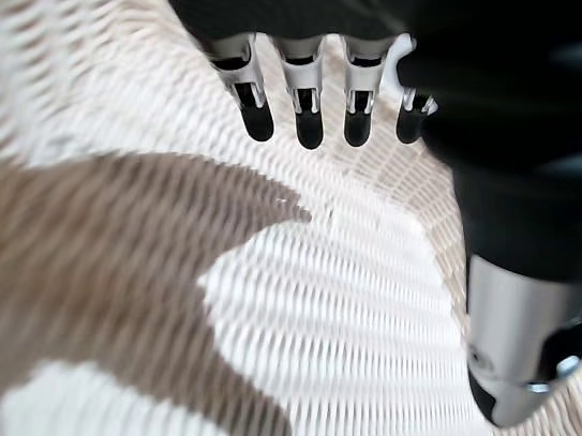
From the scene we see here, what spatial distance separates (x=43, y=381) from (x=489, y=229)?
0.357 ft

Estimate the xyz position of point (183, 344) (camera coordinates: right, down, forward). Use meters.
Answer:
(-0.036, 0.042, 0.114)

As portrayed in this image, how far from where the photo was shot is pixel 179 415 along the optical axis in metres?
0.10

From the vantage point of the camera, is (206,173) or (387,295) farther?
(387,295)

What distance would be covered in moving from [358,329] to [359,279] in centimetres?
3.4

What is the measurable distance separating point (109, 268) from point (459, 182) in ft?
0.34

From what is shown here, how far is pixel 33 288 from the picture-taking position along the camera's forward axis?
96mm

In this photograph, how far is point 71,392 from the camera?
0.293ft

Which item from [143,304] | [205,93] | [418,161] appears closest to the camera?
[143,304]

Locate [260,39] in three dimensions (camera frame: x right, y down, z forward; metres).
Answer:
(-0.016, -0.102, 0.199)

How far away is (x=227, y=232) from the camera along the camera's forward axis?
15.2 centimetres

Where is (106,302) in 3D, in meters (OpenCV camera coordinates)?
(-0.056, 0.026, 0.106)

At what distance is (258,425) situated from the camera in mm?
116

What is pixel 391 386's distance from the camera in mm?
169

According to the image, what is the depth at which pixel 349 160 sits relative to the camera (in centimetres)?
25.3

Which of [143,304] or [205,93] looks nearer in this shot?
[143,304]

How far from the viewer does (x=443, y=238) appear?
29.4cm

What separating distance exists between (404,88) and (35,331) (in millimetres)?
107

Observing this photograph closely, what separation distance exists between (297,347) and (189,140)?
0.11 meters

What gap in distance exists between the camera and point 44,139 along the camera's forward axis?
0.394ft

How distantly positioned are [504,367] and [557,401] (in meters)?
0.20

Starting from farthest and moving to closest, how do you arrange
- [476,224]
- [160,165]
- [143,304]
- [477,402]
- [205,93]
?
[205,93]
[160,165]
[143,304]
[477,402]
[476,224]

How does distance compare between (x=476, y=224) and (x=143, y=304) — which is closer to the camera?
(x=476, y=224)
